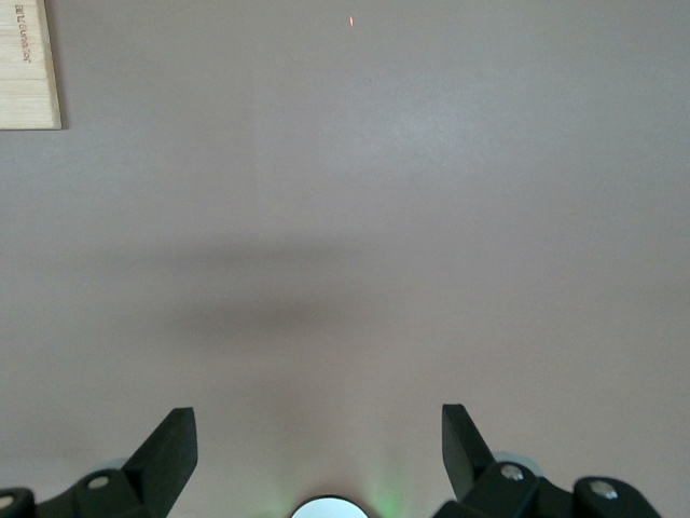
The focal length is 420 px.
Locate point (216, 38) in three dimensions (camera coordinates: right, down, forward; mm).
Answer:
(-180, -305, 567)

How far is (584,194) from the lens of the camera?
1.955 ft

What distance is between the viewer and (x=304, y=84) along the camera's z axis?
0.58m

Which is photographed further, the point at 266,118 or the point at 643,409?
the point at 643,409

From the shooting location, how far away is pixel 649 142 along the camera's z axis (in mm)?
581

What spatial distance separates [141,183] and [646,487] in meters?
0.93

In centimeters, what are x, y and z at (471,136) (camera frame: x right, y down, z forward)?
(17.4, -17.4, 58.4)

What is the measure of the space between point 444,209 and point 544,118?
18.6 cm

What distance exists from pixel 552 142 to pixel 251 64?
0.43 metres

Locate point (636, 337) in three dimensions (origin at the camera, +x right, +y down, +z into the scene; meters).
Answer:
(0.444, 0.118, 0.635)

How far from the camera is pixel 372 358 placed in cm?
65.1

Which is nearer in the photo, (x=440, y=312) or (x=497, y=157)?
(x=497, y=157)

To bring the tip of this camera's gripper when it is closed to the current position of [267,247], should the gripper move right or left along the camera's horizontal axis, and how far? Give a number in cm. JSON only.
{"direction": "left", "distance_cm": 10.8}

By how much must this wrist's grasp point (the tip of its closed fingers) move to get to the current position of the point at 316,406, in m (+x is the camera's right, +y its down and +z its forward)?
(-0.039, 0.174, 0.505)

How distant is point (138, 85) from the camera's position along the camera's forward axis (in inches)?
22.86

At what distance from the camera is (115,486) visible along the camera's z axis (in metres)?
0.10

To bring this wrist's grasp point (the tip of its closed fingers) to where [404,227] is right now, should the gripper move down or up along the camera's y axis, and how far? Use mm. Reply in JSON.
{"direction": "up", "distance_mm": 109}

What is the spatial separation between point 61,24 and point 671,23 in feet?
2.69

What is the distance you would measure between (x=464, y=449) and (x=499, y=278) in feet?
1.77

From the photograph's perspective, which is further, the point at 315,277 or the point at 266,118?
the point at 315,277

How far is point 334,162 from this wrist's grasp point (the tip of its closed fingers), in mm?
475

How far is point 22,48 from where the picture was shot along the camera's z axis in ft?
1.88

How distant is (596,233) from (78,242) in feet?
2.53

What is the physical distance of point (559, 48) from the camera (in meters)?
0.56

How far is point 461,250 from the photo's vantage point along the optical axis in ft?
2.02
